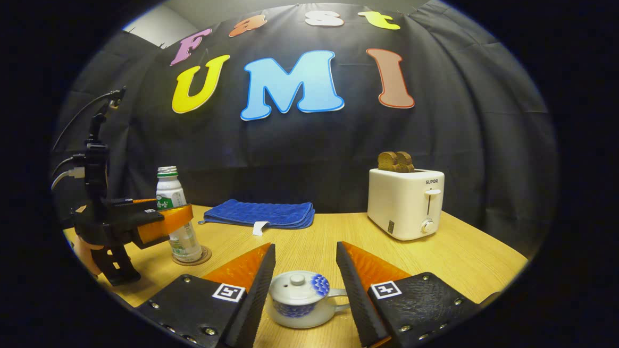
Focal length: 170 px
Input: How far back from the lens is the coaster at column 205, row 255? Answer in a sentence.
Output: The coaster at column 205, row 255 appears at a camera distance of 0.236 m.
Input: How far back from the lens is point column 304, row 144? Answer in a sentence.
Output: Point column 304, row 144 appears at a camera distance of 0.520 m.
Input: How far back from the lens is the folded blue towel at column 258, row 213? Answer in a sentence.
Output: The folded blue towel at column 258, row 213 appears at a camera distance of 0.473 m.
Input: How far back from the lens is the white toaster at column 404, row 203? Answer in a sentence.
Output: The white toaster at column 404, row 203 appears at a camera distance of 0.283 m.
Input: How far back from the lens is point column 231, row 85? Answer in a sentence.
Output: Point column 231, row 85 appears at a camera distance of 0.497 m.
